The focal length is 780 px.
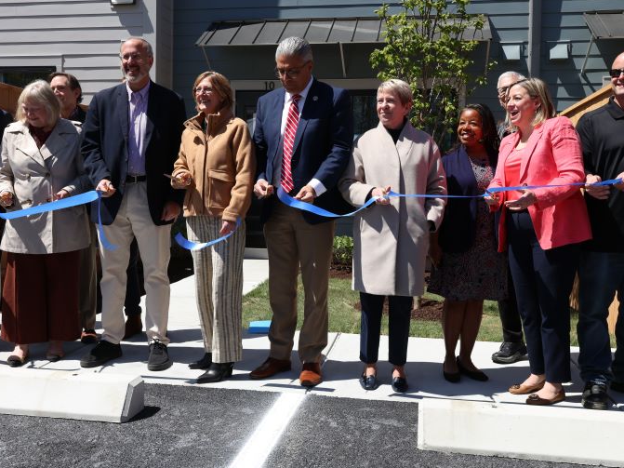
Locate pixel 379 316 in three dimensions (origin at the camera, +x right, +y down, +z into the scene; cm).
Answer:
(41, 50, 472)

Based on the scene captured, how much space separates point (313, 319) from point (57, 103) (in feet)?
7.43

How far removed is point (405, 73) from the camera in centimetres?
774

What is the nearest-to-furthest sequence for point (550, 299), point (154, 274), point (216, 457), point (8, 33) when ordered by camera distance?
1. point (216, 457)
2. point (550, 299)
3. point (154, 274)
4. point (8, 33)

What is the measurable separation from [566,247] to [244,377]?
212 cm

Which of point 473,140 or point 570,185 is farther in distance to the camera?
point 473,140

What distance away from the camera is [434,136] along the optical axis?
28.4 ft

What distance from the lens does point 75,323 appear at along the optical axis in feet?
17.3

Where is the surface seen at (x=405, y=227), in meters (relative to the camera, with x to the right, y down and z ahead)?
(0.55, -0.04, 4.59)

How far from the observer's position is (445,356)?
5.06 m

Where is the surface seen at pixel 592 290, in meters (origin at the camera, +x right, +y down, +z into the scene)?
(1.57, 0.32, 4.42)

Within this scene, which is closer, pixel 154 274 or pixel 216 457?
pixel 216 457

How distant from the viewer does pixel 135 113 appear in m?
5.00

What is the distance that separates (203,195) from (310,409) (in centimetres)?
145

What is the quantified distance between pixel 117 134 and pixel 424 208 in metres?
2.01

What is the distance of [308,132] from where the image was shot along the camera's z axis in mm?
4687

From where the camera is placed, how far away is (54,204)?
5.01 metres

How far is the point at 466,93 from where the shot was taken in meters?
8.61

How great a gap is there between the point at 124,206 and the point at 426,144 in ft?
6.49

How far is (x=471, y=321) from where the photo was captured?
16.1 feet

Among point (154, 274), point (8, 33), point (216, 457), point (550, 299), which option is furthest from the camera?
point (8, 33)

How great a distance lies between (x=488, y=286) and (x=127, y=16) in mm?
7591
